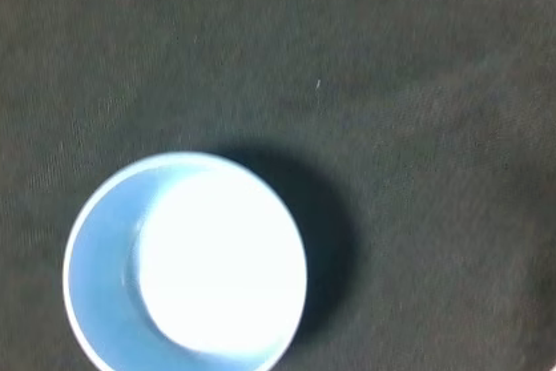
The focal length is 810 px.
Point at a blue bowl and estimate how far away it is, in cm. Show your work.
Location: (185, 262)
Opposite edges: (63, 279), (305, 279)
Apparent size = 305 − 63 = 242 px
Physical size ≈ 11.4 cm
Distance from the camera = focal length × physical size / apparent size = 810 × 11.4 / 242 = 38.2 cm
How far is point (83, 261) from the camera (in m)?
0.40
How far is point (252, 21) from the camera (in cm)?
43.6
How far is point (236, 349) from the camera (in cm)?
41.1
